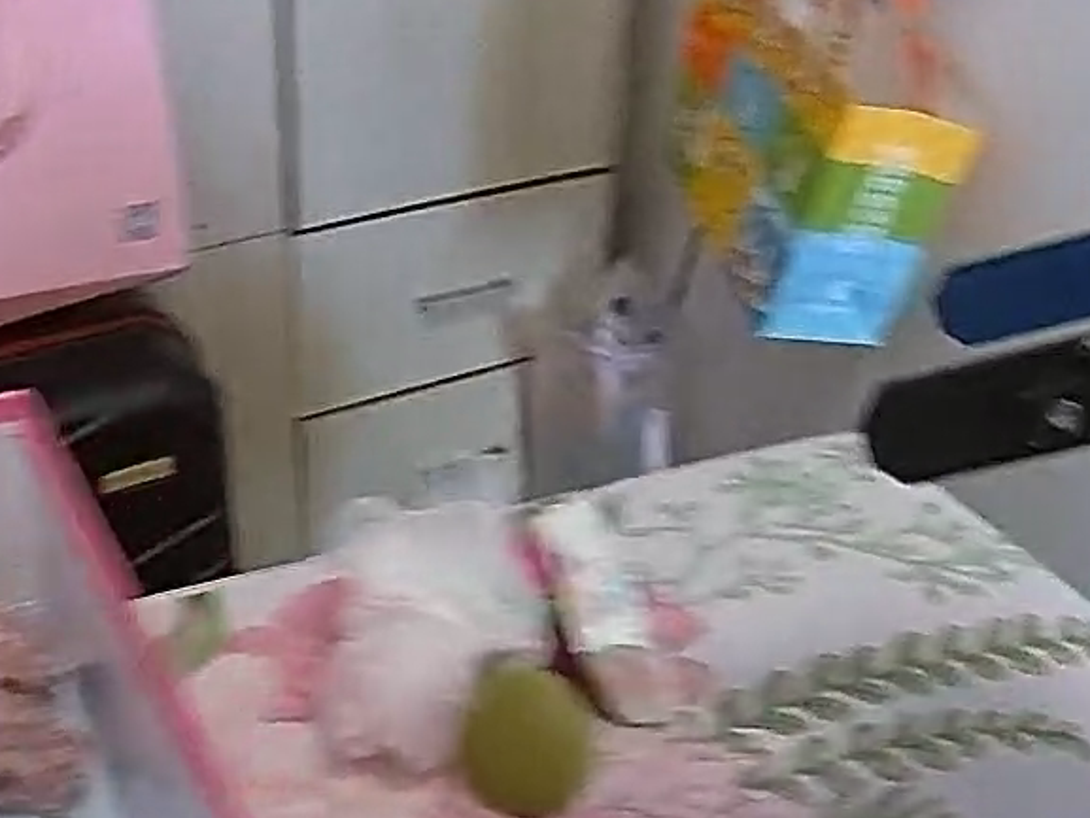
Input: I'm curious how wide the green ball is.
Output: 44 mm
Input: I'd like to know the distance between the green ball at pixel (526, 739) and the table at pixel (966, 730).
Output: 171 mm
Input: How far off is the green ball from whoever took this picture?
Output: 431 mm
